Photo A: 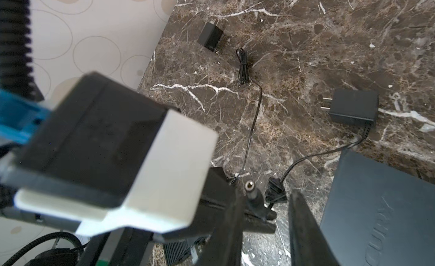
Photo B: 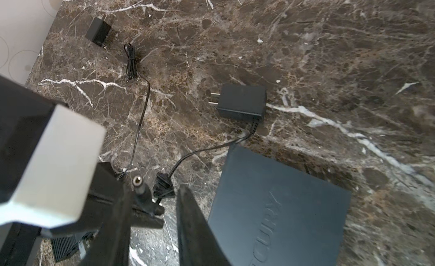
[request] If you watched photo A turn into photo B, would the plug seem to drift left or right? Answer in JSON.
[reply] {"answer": "left"}
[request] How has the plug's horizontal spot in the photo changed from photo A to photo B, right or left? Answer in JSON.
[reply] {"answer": "left"}
